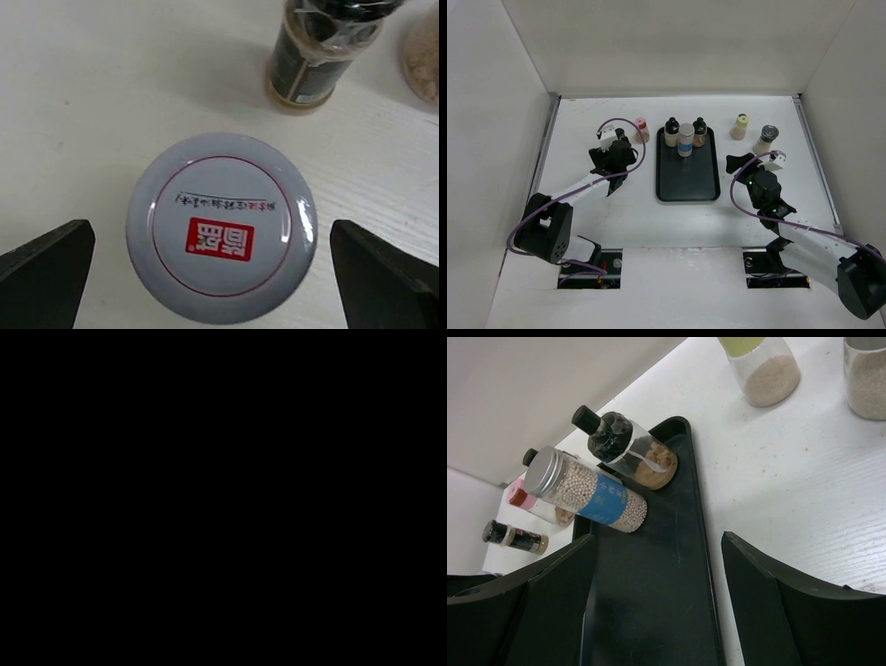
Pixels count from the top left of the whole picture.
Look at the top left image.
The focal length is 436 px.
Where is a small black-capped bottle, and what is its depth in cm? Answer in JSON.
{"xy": [337, 9], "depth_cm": 14.2}
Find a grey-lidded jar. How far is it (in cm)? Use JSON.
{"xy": [220, 227], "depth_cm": 13.7}
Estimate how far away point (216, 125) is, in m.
0.240
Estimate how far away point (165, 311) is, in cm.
22.3
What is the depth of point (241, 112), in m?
0.242
